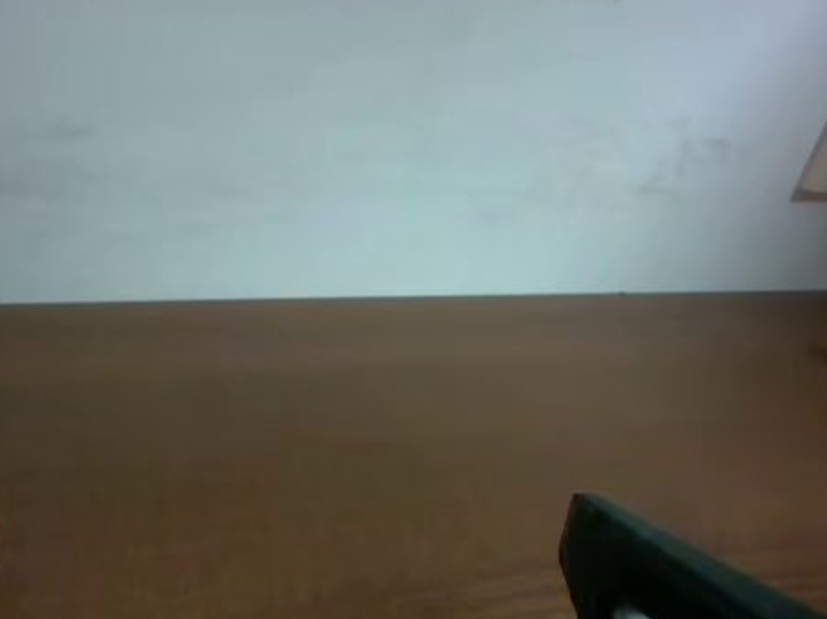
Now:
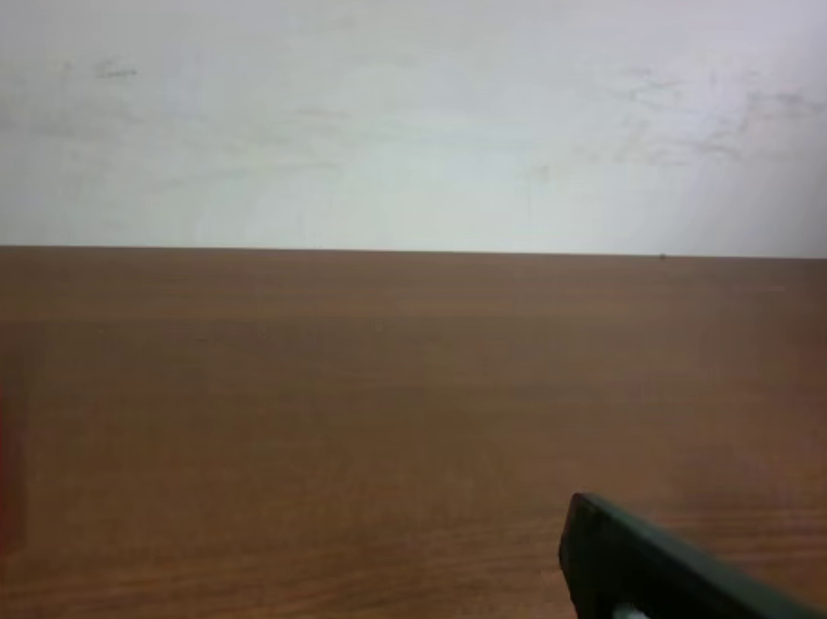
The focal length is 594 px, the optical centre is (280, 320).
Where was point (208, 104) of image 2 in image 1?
[164, 162]
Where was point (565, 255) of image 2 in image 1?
[519, 296]
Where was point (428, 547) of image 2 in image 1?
[387, 615]
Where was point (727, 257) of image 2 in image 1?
[672, 293]
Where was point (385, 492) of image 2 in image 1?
[344, 558]
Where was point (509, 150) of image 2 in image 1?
[459, 198]
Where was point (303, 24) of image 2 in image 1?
[255, 84]
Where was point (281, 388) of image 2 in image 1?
[240, 450]
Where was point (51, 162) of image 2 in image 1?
[6, 222]
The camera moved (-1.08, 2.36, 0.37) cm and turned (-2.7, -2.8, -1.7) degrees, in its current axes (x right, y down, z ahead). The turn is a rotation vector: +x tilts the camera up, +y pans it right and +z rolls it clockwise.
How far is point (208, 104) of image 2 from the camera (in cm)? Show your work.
Same point in image 1: (164, 162)
Lens distortion: small
With the camera's turn undone = (164, 162) rotated by (2.7, 2.8, 1.7) degrees = (198, 130)
Shift in y = 130 − 104 = 26 px
Pixels from centre = 130 − 320 = -190 px
Depth = (focal length × move down − pixels from centre × move ahead) ÷ shift = (594 × 2.36 − (-190) × 0.37) ÷ 26 = (1401.84 − (-70.3)) ÷ 26 = 1472.14 ÷ 26 = 56.6 cm
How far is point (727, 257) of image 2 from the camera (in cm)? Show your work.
Same point in image 1: (672, 293)
Lens distortion: small
With the camera's turn undone = (672, 293) rotated by (2.7, 2.8, 1.7) degrees = (717, 276)
Shift in y = 276 − 257 = 19 px
Pixels from centre = 276 − 320 = -44 px
Depth = (focal length × move down − pixels from centre × move ahead) ÷ shift = (594 × 2.36 − (-44) × 0.37) ÷ 19 = (1401.84 − (-16.28)) ÷ 19 = 1418.12 ÷ 19 = 74.6 cm
